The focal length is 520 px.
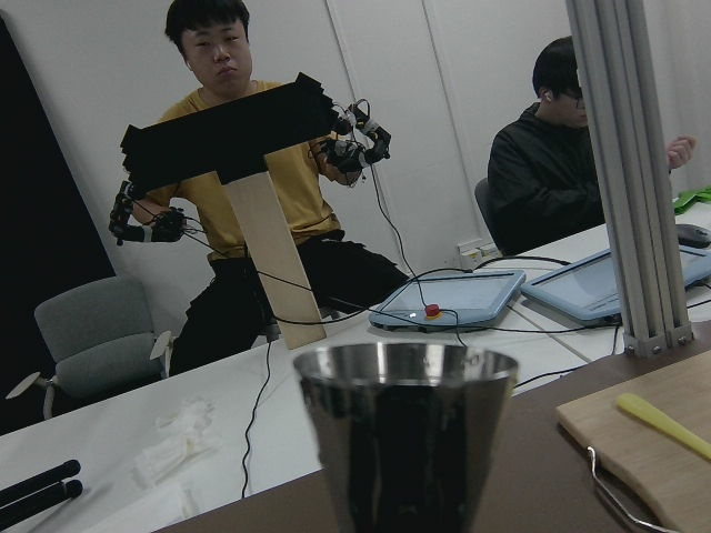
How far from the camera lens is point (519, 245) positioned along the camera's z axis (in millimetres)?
1631

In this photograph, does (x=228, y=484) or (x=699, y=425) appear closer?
(x=699, y=425)

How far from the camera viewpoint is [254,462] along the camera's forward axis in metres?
0.802

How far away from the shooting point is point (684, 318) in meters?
0.567

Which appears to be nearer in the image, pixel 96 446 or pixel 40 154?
pixel 96 446

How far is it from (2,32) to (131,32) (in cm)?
46.0

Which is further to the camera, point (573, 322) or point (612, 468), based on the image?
point (573, 322)

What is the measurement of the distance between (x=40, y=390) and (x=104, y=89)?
1.277 metres

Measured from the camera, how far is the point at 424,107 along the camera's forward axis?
2404mm

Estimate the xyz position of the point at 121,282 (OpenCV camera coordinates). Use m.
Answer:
(-0.933, 0.053, 2.055)

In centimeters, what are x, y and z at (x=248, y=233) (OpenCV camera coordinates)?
(-22.8, -7.6, 109.4)

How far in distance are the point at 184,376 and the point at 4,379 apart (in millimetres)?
1465

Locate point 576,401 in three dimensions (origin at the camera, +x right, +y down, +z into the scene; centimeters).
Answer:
(22.0, 13.2, 51.6)

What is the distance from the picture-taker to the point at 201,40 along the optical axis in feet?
4.059

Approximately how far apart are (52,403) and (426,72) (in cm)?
210.5

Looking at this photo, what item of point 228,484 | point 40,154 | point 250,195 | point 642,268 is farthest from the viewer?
point 40,154

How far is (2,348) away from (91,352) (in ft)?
1.425

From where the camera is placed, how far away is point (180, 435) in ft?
2.998

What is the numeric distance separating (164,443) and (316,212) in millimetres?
866

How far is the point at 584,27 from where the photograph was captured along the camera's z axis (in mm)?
477

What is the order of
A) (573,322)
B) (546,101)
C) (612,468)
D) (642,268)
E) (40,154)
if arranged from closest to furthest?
(612,468), (642,268), (573,322), (546,101), (40,154)

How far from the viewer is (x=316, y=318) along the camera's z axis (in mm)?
1156

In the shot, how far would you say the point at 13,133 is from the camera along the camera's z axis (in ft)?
6.593
